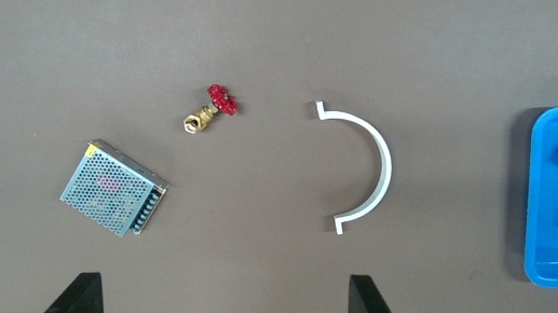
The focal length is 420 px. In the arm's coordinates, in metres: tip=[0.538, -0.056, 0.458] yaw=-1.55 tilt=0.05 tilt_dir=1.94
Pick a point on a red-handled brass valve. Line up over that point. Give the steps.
Red-handled brass valve: pixel (222, 103)
Going straight down, the gripper lands at: (260, 148)
Gap right in the image ~ -0.049 m
Gap up in the image ~ 0.069 m
Image right, in the arm's axes = (cos(yaw), sin(yaw)) = (cos(-1.55), sin(-1.55)) = (0.021, -1.000)
Image up, in the arm's axes = (-sin(yaw), cos(yaw)) = (1.000, 0.021)
Move = gap right * image right + gap up * image up = -0.049 * (0.021, -1.000) + 0.069 * (1.000, 0.021) = (0.068, 0.050) m
Goal = tip + move = (0.538, -0.056) + (0.068, 0.050) = (0.606, -0.006) m
Distance to move = sqrt(0.068**2 + 0.050**2) = 0.084 m
Already lined up (within 0.02 m)? 0.084 >= 0.02, so no
